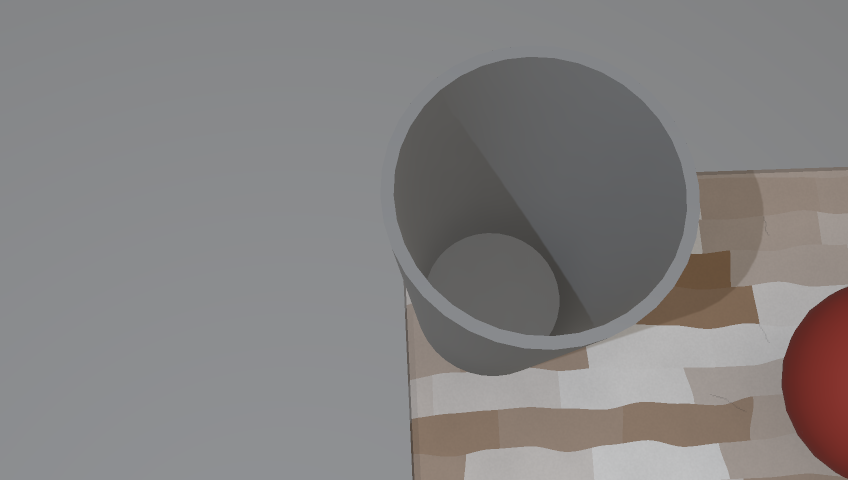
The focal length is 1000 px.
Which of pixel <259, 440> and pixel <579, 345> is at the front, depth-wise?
pixel <579, 345>

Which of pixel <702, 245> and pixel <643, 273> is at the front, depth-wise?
pixel <643, 273>

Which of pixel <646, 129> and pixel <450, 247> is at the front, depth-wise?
pixel <646, 129>

